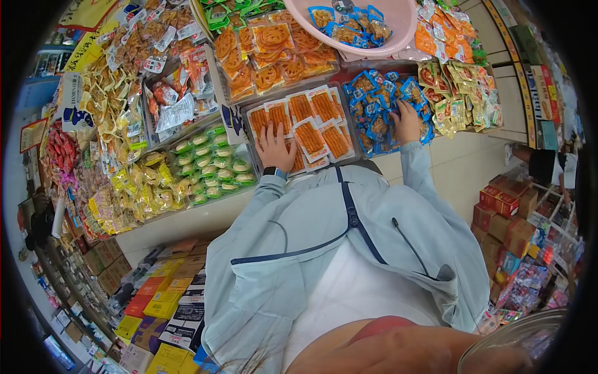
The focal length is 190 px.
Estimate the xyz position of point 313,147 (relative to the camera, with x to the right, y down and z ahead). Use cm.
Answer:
(4.5, -12.4, 53.4)

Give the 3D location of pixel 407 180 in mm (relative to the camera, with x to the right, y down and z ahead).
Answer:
(275, -26, 424)

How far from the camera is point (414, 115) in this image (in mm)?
431

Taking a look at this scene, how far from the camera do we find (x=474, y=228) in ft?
4.703

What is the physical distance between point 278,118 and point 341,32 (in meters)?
0.299

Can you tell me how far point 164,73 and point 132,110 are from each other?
0.556ft

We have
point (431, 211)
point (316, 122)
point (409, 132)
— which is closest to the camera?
point (431, 211)

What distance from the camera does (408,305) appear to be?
148 mm

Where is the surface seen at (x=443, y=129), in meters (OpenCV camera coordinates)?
(0.511, -0.217, 0.502)

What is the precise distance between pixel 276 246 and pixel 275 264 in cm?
5.6

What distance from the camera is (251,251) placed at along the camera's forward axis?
0.266 metres

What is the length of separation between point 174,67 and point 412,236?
30.71 inches

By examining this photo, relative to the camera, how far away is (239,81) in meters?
0.400

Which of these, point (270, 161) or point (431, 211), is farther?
point (270, 161)

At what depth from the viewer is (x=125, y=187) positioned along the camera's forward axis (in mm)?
483

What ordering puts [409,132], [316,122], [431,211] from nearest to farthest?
[431,211], [409,132], [316,122]

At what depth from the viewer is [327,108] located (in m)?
0.519

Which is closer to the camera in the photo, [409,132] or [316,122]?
[409,132]

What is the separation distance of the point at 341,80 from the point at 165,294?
135.1 cm

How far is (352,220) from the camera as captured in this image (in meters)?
0.233

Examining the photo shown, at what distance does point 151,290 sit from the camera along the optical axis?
0.874m

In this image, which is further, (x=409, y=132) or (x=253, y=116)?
(x=253, y=116)

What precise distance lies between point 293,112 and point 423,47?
0.457m
